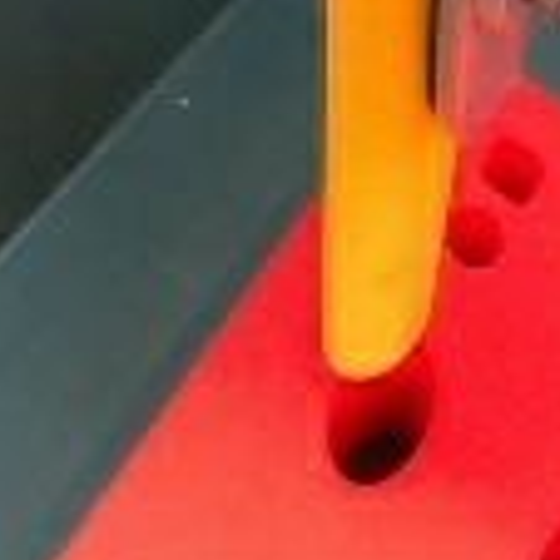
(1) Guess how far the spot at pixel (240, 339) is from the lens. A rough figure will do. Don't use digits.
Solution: twenty-three centimetres
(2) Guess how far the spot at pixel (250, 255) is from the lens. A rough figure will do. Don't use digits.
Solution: thirty centimetres
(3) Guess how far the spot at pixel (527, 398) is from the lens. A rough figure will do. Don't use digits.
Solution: twenty-one centimetres
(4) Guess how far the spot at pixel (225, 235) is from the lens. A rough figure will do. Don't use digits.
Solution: thirty centimetres
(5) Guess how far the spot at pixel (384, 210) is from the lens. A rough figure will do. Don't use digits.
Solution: sixteen centimetres
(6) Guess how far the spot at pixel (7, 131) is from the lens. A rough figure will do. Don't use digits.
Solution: twenty-nine centimetres
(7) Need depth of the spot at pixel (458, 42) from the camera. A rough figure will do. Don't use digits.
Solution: twelve centimetres
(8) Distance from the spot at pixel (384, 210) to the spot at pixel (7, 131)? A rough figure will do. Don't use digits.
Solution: nineteen centimetres
